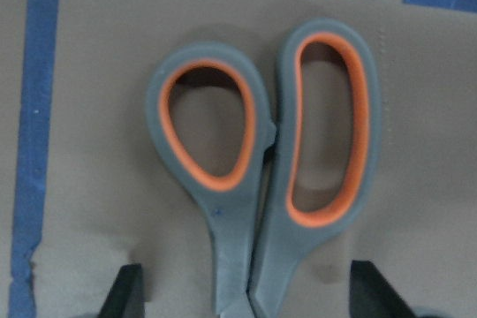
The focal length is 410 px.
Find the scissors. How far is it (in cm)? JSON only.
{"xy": [256, 263], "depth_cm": 14.2}
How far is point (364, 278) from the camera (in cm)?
13.5
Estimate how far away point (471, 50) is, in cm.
14.4
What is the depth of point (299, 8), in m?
0.14
